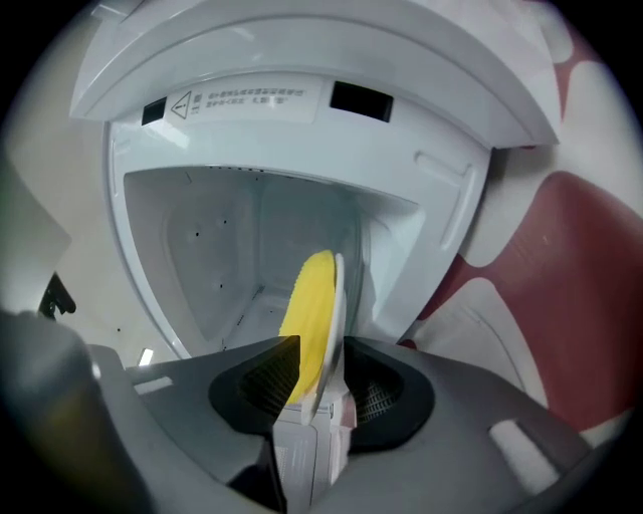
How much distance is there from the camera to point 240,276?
29.7 centimetres

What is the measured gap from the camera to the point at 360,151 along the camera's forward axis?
4.7cm

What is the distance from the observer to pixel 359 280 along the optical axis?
0.442 feet

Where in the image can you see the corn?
[308,310]

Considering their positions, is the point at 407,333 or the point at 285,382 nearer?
the point at 285,382

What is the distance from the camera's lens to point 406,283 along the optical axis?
0.262 ft

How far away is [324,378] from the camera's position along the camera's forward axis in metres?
0.084

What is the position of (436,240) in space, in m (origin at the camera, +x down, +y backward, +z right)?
(-0.010, -0.065, 0.058)

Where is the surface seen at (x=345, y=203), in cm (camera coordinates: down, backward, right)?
(-11.5, -29.1, 4.7)

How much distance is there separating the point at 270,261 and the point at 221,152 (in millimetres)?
333

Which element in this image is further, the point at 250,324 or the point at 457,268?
the point at 250,324

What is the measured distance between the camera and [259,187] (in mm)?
277

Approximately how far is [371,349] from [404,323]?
37mm

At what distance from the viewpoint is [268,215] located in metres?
0.315

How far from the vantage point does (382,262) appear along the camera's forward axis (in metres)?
0.102

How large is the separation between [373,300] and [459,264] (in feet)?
0.220

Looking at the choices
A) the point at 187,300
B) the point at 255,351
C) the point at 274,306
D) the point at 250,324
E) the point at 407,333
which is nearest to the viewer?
the point at 255,351

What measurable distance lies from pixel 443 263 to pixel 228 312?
326 millimetres
